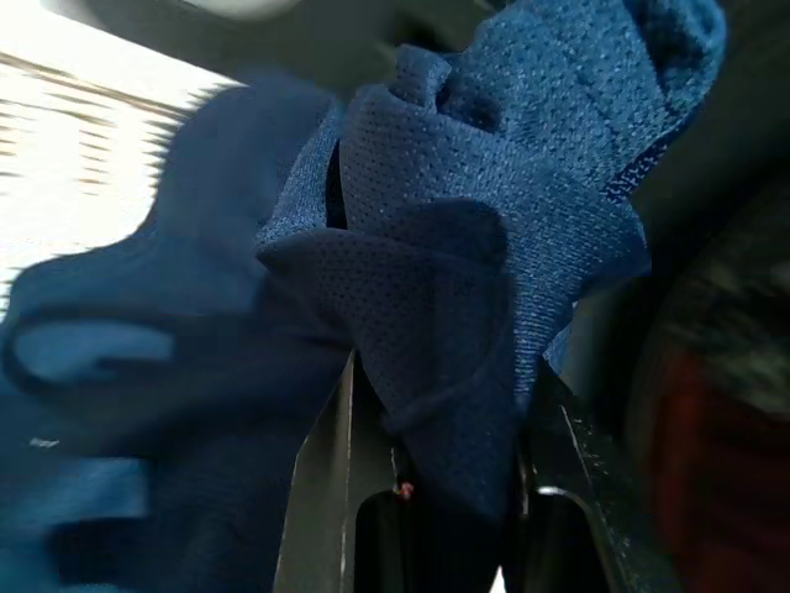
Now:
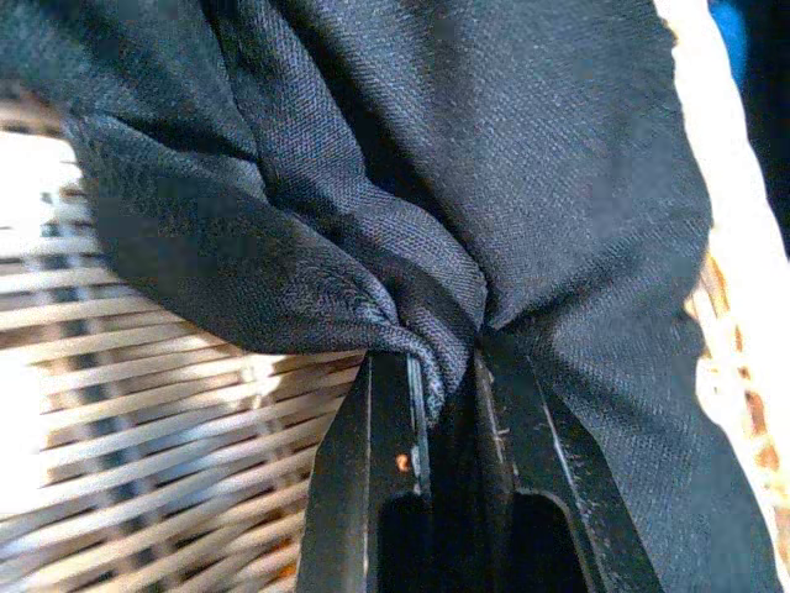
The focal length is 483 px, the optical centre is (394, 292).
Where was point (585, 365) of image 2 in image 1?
out of view
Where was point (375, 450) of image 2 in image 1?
on the gripper
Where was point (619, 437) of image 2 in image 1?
out of view
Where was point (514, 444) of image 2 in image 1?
on the gripper
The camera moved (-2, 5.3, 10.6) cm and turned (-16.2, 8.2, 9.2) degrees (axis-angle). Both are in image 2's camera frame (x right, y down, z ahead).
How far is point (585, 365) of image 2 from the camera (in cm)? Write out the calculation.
Match in image 1: out of view, so can't triangulate
Estimated depth ≈ 9.4 cm
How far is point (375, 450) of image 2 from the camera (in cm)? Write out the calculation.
Match in image 1: it moves with the camera, so can't triangulate
Estimated depth ≈ 7.2 cm
